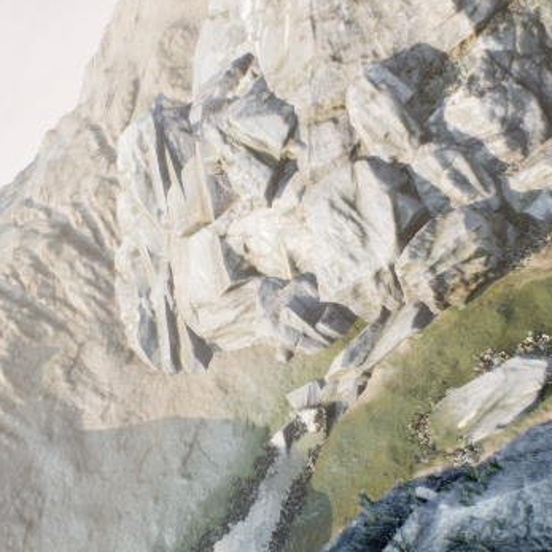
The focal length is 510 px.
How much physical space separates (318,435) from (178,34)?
40.1 m

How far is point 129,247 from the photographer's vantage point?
121 feet

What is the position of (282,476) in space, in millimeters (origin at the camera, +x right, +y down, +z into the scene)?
(189, 8497, 21061)

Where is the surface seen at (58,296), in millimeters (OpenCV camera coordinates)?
(-17605, 1663, 38823)

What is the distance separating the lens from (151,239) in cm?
3383

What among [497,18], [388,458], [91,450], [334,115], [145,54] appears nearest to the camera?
[388,458]

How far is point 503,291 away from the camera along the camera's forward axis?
62.6ft

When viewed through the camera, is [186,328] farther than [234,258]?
Yes

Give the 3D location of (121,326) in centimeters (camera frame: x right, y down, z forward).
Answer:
(-1104, 364, 3471)

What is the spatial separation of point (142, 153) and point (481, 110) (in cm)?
1999

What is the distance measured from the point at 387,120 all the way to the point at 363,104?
1.26m

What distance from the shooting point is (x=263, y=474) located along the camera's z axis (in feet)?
70.9

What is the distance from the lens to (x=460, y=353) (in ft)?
59.1

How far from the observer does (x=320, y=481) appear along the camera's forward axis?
18.9 meters

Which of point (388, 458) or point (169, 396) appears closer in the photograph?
point (388, 458)

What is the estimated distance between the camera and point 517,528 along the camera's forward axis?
15.4ft

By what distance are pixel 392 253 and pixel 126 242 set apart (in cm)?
2214

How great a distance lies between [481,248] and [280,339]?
10179 millimetres

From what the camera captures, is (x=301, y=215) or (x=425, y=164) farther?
(x=301, y=215)

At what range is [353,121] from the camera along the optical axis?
24.0 meters

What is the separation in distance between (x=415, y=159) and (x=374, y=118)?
2448 millimetres

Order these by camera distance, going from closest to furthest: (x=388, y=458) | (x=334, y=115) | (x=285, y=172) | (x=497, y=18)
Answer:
(x=388, y=458)
(x=497, y=18)
(x=334, y=115)
(x=285, y=172)

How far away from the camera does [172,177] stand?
31.6 meters
